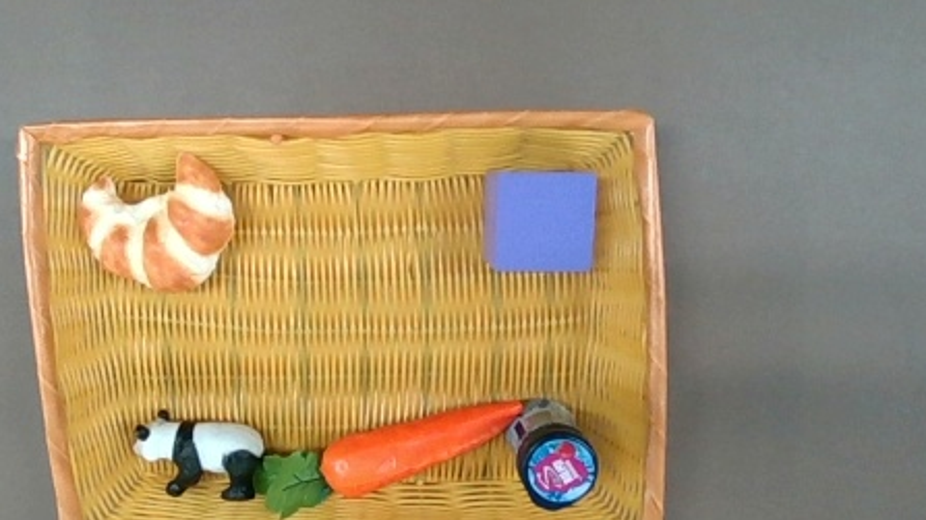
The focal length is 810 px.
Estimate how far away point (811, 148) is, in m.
0.55
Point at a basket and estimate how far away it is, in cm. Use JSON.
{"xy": [351, 311], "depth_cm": 56.2}
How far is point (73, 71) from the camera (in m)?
0.55
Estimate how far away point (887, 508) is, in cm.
57.4
